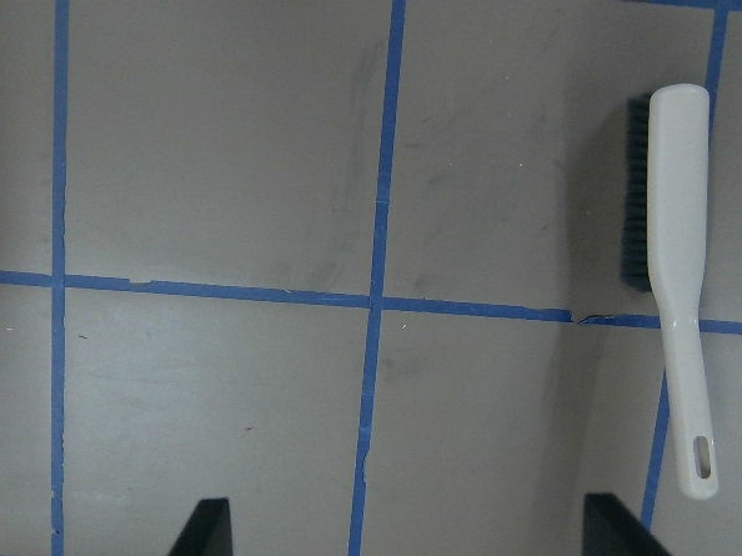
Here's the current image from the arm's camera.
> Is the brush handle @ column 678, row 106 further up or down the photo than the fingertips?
up
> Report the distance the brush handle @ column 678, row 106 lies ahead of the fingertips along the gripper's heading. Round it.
24 cm
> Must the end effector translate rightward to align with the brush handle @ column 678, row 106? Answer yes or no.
yes
